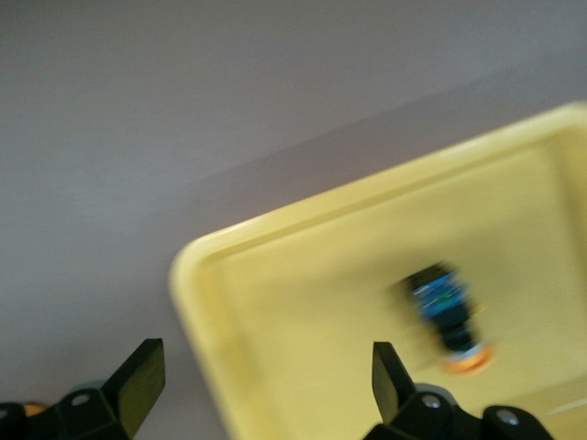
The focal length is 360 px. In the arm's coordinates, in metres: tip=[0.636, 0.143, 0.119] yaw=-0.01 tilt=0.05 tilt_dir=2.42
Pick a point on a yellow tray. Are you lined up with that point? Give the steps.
Yellow tray: at (286, 295)
Where the gripper would land: (286, 283)
Error right in the picture: about 0.000 m
Error up in the picture: about -0.010 m
Picture right, in the arm's axes = (cos(yaw), sin(yaw)) = (cos(-0.01), sin(-0.01)) = (1.000, -0.010)
Picture up, in the arm's axes = (-sin(yaw), cos(yaw)) = (0.010, 1.000)
Move = error right * picture right + error up * picture up = 0.000 * (1.000, -0.010) + (-0.010) * (0.010, 1.000) = (0.000, -0.010) m
New position = tip + move = (0.636, 0.143) + (0.000, -0.010) = (0.636, 0.133) m
Distance to move = sqrt(0.000^2 + (-0.010)^2) = 0.010 m
Lined up (within 0.02 m)? 0.010 < 0.02, so yes
